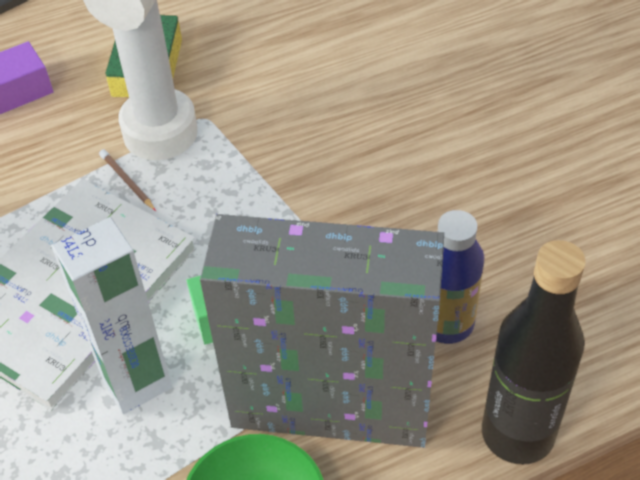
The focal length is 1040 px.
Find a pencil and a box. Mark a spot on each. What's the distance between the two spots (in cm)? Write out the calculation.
Pencil: pixel (126, 179), depth ~ 101.3 cm
Box: pixel (324, 326), depth ~ 71.2 cm
Gap in the image plane ~ 22.5 cm
Depth gap = 101.3 - 71.2 = 30.1 cm
Total distance = sqrt(gap in the image plane**2 + depth gap**2) = sqrt(22.5**2 + 30.1**2) = 37.6 cm
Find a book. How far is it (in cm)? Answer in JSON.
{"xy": [43, 299], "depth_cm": 91.6}
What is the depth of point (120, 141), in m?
1.06
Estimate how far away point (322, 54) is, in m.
1.13
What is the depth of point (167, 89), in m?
0.99
